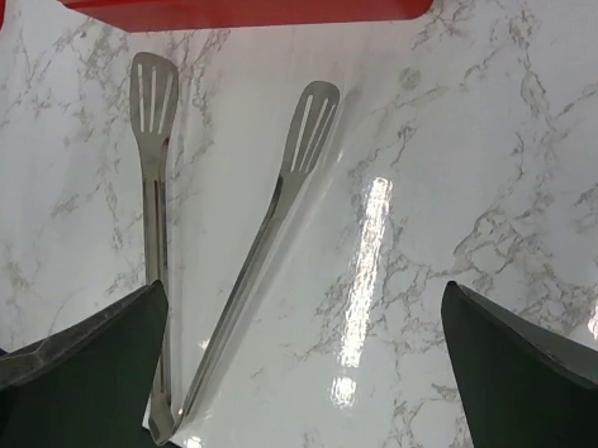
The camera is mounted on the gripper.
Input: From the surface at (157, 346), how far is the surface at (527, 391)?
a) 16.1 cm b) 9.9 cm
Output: b) 9.9 cm
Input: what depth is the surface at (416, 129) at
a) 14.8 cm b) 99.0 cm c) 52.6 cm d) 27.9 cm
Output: d) 27.9 cm
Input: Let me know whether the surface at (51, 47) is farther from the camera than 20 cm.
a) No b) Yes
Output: b) Yes
